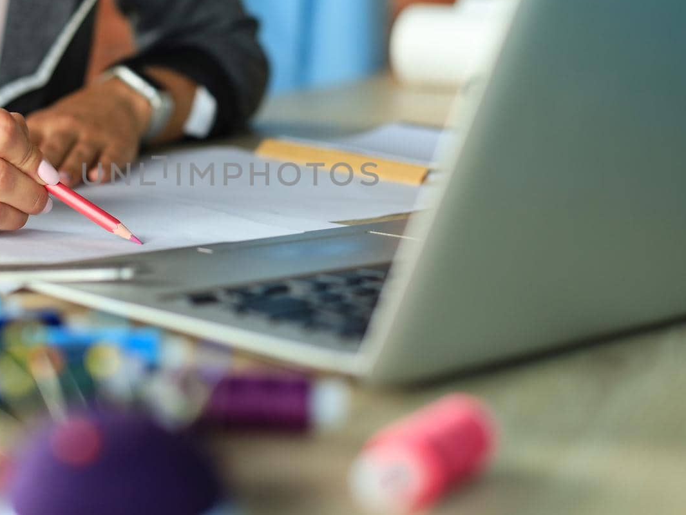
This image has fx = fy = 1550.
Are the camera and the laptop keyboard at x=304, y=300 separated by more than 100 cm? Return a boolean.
false

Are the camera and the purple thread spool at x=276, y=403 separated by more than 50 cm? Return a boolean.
true

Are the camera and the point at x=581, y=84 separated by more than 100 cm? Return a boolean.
false

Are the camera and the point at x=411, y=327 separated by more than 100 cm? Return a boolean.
false

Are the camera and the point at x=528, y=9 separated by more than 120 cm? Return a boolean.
false

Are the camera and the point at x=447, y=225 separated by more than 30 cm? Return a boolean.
true

